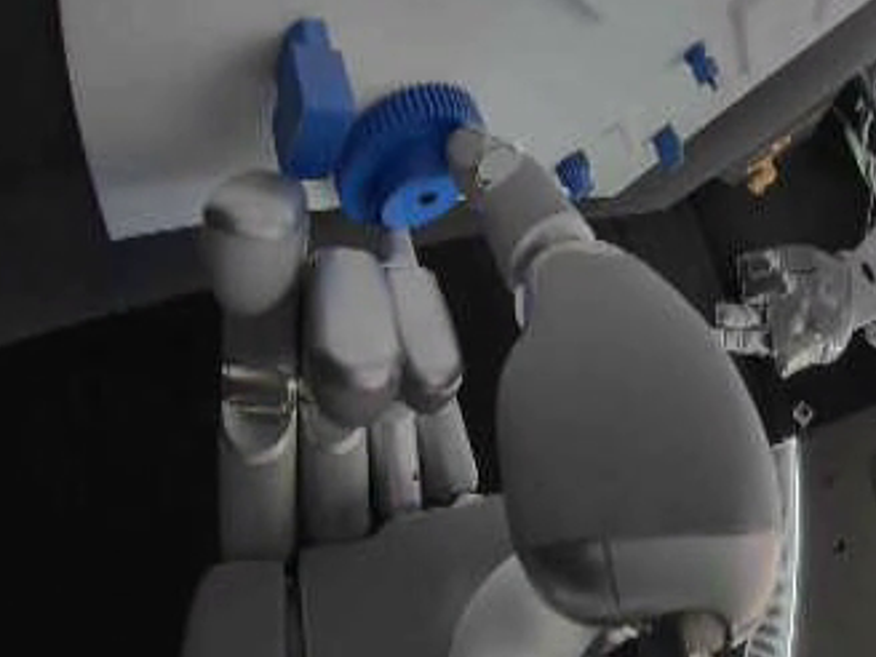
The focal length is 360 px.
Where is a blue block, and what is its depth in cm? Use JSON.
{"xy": [316, 94], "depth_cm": 6.6}
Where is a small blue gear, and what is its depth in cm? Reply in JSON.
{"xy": [391, 172], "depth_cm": 12.1}
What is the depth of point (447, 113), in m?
0.114
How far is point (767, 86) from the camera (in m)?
0.280
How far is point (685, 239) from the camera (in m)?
1.971
